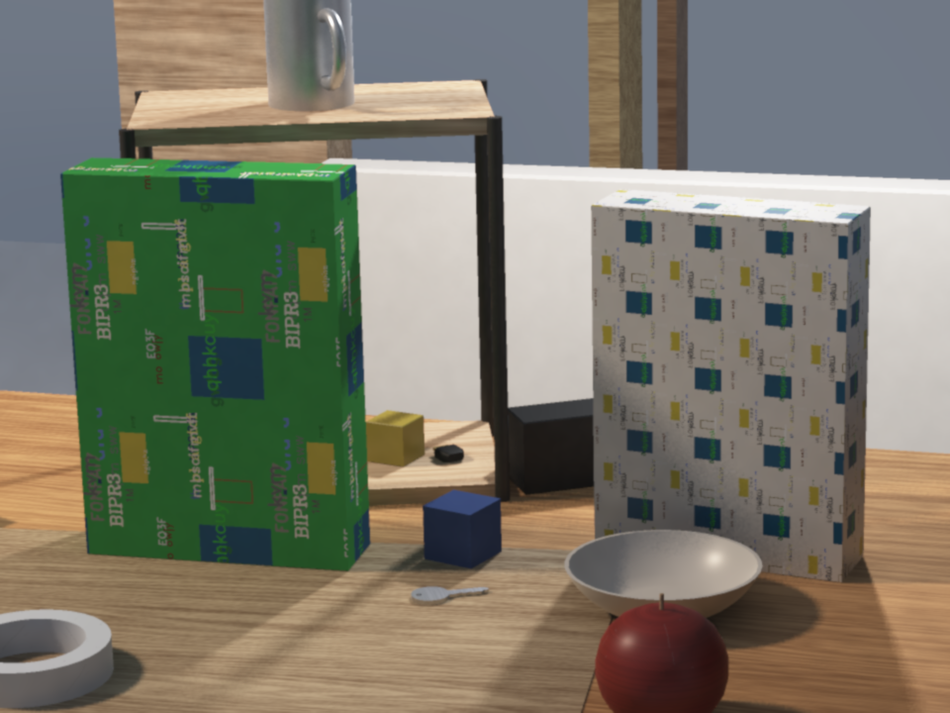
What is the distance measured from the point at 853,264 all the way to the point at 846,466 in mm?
145

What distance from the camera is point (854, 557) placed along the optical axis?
69.95 inches

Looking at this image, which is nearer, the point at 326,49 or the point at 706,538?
the point at 706,538

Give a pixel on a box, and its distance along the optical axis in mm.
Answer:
(219, 359), 1772 mm

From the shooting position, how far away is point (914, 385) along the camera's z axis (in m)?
2.92

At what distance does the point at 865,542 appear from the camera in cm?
183.0

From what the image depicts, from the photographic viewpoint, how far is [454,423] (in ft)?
6.87

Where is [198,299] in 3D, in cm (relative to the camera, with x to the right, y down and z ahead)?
(-19.8, -4.1, 176.3)

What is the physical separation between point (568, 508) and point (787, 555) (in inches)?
8.57

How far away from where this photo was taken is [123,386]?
5.892 feet

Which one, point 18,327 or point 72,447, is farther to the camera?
point 18,327

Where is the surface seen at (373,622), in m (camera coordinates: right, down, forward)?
(-0.070, 0.183, 1.698)

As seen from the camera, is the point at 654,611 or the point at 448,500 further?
the point at 448,500

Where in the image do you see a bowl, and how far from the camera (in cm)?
[663,570], 175.1 cm

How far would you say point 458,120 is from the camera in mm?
1856

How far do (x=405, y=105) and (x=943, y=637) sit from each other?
594 mm

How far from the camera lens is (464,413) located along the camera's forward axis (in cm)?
309.9

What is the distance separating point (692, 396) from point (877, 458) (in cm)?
31.7

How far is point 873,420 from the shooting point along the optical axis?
294.8 cm
